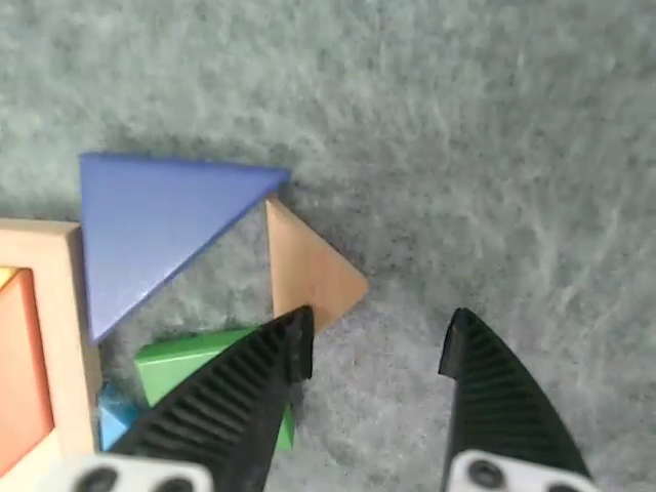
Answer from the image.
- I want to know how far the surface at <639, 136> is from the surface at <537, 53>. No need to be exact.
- 32 millimeters
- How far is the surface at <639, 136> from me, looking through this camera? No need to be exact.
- 109 millimeters
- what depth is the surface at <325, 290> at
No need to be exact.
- 121 millimeters
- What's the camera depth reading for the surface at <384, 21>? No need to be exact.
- 103 millimeters
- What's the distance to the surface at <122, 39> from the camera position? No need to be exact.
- 107 millimeters
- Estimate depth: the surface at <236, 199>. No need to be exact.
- 111 millimeters
